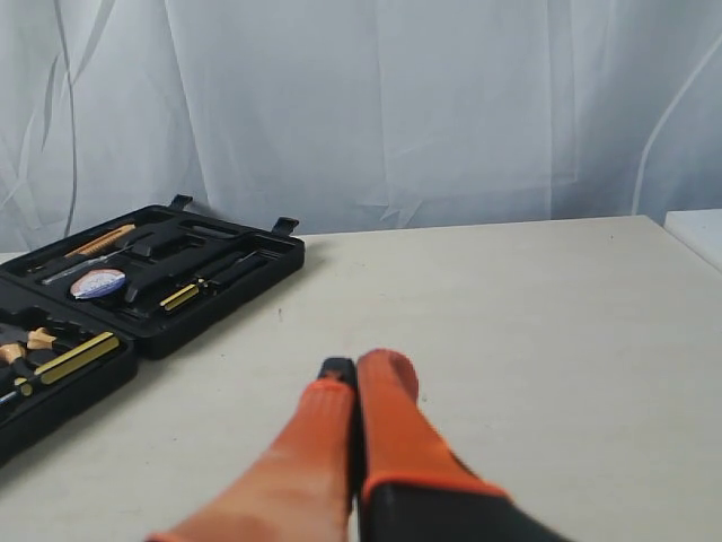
Q1. Which has the larger depth value, the case @ [243, 289] or the spot at pixel [670, 429]?
A1. The case @ [243, 289].

Q2. Of the spot at pixel [606, 269] and the spot at pixel [201, 180], which has the smaller depth?
A2. The spot at pixel [606, 269].

Q3. From this vantage point, how far off is the spot at pixel [285, 365]? Spell it out.
A3. Eighteen inches.

Q4. How far does the spot at pixel [276, 372] sit from the case @ [243, 289]? Spell it out.
A4. Five inches.

Q5. Quick one: the spot at pixel [690, 269] nearer the lens than the spot at pixel [276, 372]? True or false?
A5. False.

